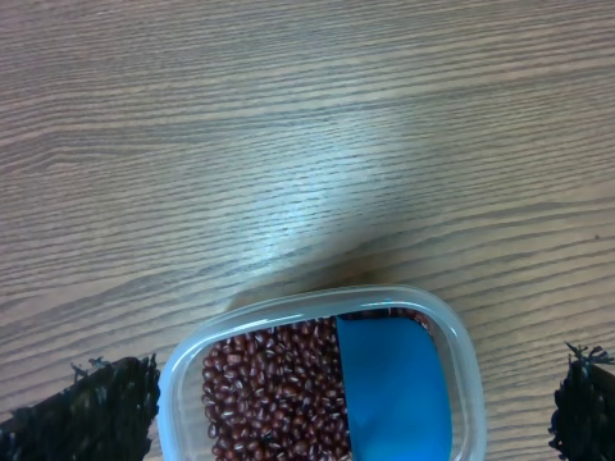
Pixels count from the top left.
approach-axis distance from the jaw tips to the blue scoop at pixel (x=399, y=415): 6.3 cm
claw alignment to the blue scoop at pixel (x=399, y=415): right: 1.6 cm, down: 8.3 cm
